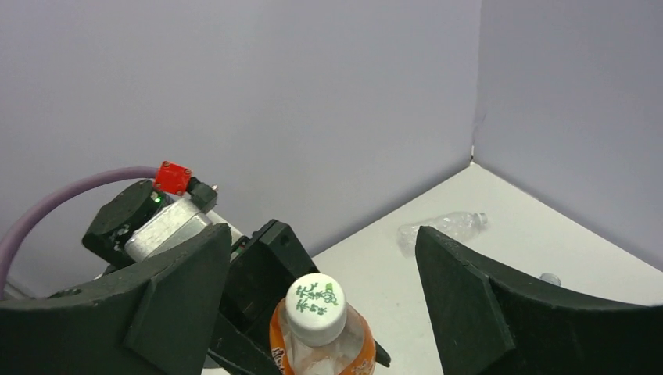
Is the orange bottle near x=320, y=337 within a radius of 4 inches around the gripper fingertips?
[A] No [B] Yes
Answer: B
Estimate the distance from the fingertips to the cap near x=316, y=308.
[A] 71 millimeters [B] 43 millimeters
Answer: B
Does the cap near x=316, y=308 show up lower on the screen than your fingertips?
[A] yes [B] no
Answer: A
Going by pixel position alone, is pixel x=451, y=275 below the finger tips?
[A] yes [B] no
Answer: A
